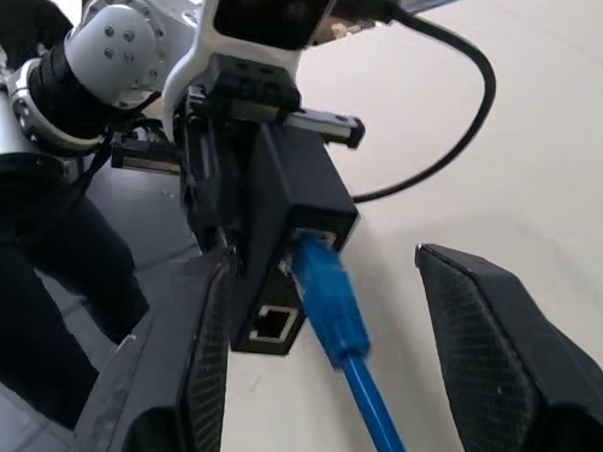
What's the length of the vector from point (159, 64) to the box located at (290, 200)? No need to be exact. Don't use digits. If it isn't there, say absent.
seven inches
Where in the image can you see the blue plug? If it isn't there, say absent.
(325, 291)
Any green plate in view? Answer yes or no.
no
